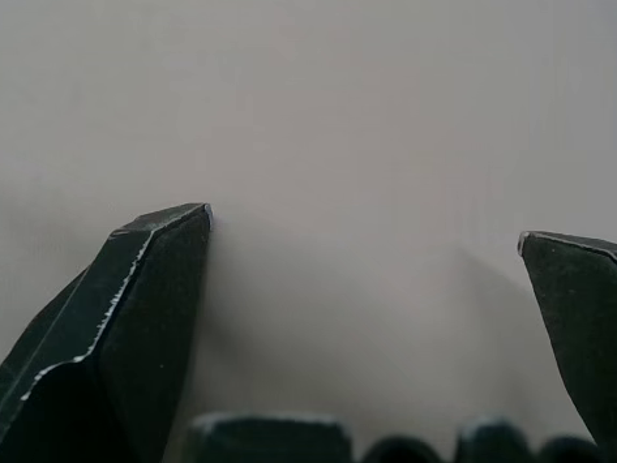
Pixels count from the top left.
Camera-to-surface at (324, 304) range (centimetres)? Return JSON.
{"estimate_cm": 10.3}
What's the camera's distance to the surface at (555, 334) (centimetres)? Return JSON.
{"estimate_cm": 8.9}
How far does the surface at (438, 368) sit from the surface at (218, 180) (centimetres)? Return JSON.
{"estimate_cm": 6.0}
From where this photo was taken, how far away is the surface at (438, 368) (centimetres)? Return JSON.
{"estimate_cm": 10.3}
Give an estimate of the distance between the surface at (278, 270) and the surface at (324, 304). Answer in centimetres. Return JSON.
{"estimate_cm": 1.1}
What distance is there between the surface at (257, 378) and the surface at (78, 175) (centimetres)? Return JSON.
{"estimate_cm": 5.4}
